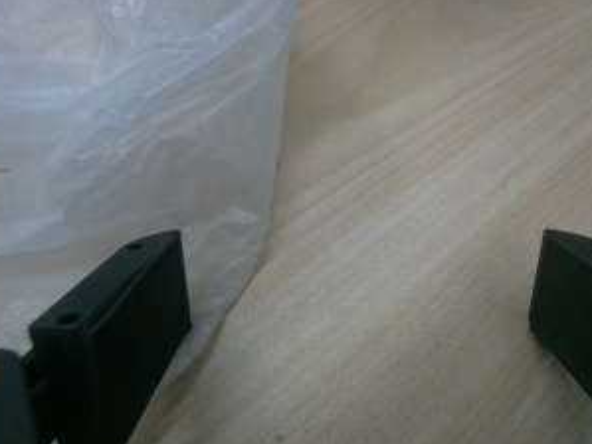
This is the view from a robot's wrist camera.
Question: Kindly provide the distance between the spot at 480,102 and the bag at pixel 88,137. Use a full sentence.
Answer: The direct distance between the spot at 480,102 and the bag at pixel 88,137 works out to 0.114 m.

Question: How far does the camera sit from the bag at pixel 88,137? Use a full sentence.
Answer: The camera sees the bag at pixel 88,137 at a depth of 0.112 m.

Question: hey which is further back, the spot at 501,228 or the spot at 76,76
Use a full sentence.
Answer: For the spot at 501,228 versus the spot at 76,76, the deeper object is the spot at 76,76.

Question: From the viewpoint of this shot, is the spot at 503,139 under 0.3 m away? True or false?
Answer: True.

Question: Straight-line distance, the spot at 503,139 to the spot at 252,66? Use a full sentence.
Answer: The actual distance between the spot at 503,139 and the spot at 252,66 is close to 0.081 m.

